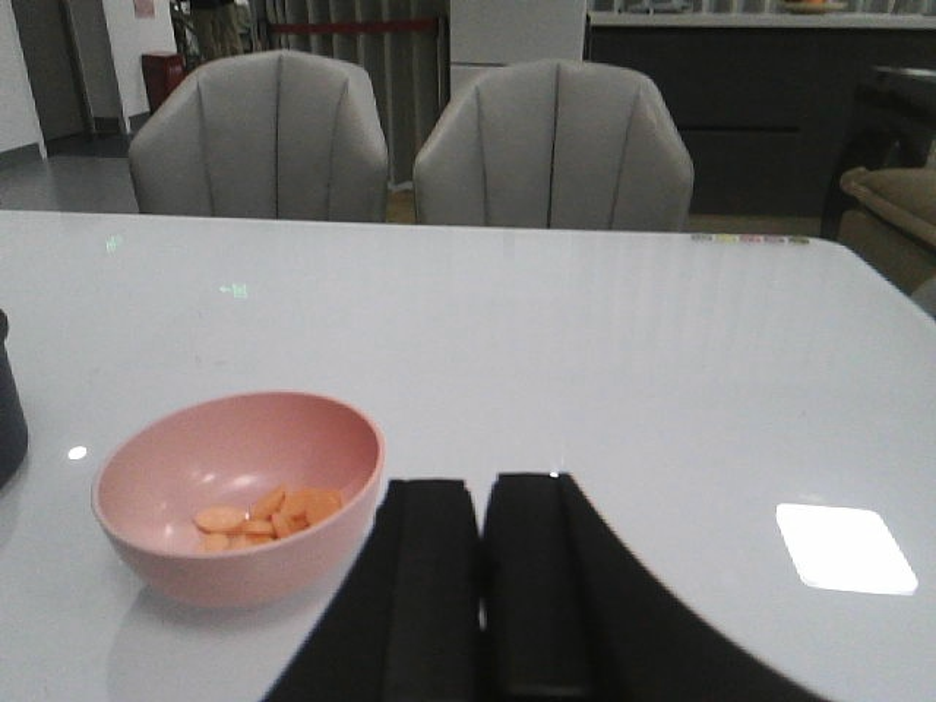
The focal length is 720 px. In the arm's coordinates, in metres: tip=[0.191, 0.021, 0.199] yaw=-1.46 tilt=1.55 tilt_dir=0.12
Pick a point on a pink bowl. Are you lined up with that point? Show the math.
Pink bowl: at (225, 449)
Where the gripper would land, going straight down: (482, 531)
Error right in the picture ~ -0.146 m
Error up in the picture ~ 0.255 m
Picture right, in the arm's axes = (cos(yaw), sin(yaw)) = (cos(-1.46), sin(-1.46)) = (0.111, -0.994)
Picture up, in the arm's axes = (-sin(yaw), cos(yaw)) = (0.994, 0.111)
Move = error right * picture right + error up * picture up = -0.146 * (0.111, -0.994) + 0.255 * (0.994, 0.111) = (0.237, 0.173) m
New position = tip + move = (0.191, 0.021) + (0.237, 0.173) = (0.428, 0.194) m
Distance to move = sqrt(0.237**2 + 0.173**2) = 0.293 m
Lined up (within 0.02 m)? 0.293 >= 0.02, so no
